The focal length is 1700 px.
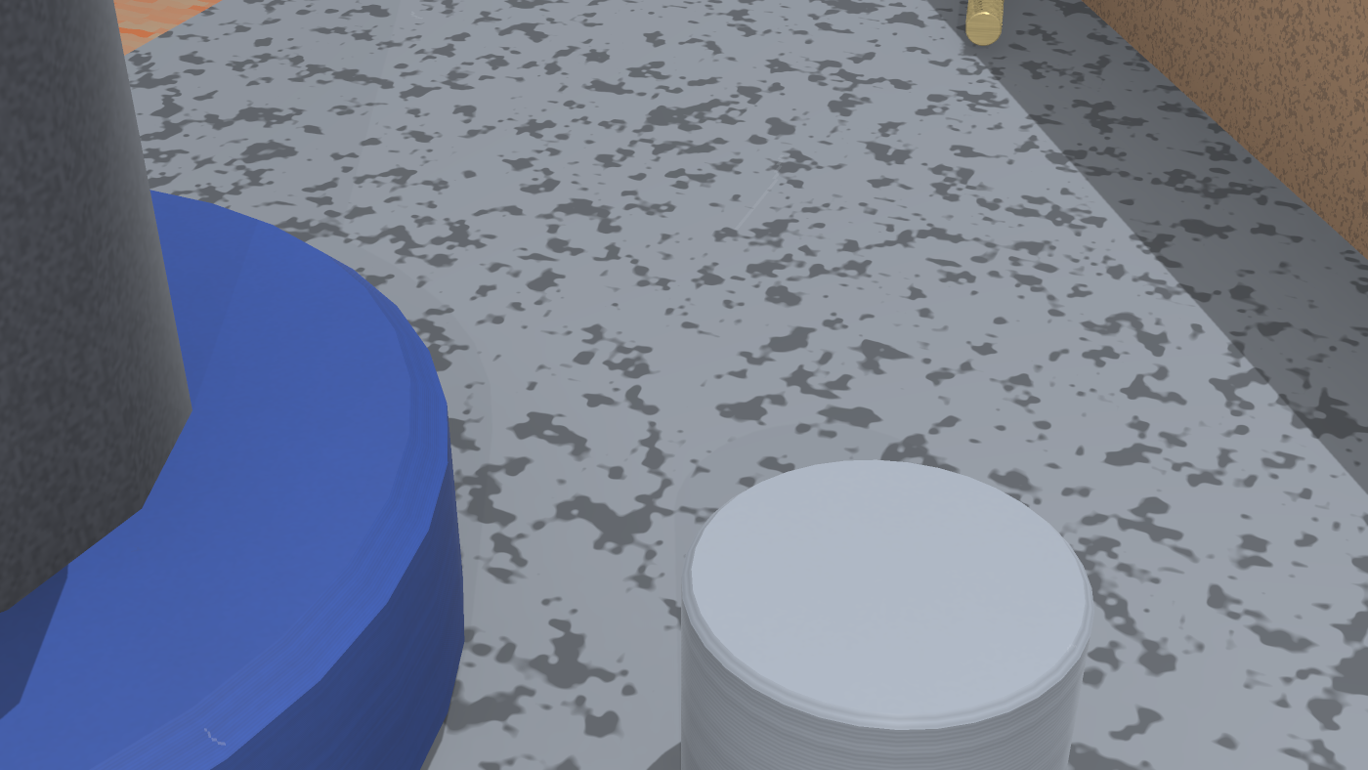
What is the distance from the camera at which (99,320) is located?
0.544 ft

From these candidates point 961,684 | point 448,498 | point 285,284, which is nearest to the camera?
point 961,684

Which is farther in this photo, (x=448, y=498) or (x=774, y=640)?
(x=448, y=498)

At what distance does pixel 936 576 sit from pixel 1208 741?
0.052m

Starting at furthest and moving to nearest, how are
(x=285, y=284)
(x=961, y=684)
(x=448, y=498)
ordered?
(x=285, y=284) > (x=448, y=498) > (x=961, y=684)

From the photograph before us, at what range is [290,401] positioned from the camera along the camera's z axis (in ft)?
0.642

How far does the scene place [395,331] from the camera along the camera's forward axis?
0.684ft

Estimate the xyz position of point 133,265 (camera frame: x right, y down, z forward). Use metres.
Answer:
(-0.057, -0.012, 0.174)

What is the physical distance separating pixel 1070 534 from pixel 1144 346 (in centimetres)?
5.3

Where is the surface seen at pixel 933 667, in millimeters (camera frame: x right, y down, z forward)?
(23, 26, 158)

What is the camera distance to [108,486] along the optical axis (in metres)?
0.173

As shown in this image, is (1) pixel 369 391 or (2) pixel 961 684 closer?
(2) pixel 961 684

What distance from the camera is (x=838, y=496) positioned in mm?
180

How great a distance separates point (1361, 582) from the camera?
0.223 metres

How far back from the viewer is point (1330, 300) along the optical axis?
284 millimetres

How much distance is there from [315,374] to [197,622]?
0.044 metres

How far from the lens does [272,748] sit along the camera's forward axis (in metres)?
0.160

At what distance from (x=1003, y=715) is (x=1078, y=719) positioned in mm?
52

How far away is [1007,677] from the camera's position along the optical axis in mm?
157

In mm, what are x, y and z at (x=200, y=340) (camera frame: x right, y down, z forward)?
(-59, -5, 207)

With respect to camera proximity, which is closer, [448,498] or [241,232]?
[448,498]

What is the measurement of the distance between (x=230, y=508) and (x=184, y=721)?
1.22 inches

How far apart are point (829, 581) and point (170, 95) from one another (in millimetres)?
235
